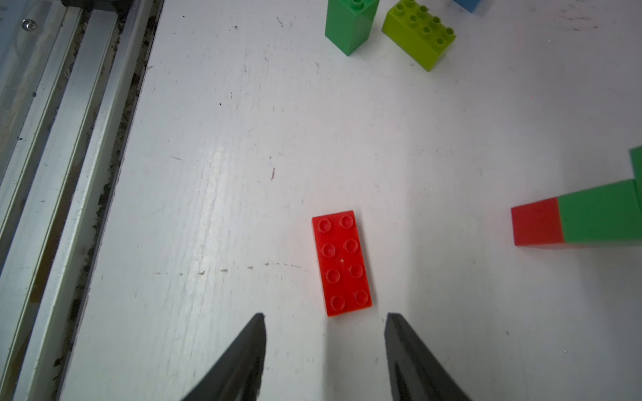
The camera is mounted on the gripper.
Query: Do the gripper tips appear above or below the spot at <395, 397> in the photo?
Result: Above.
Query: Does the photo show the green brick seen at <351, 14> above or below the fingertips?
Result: Above.
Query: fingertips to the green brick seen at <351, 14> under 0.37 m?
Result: Yes.
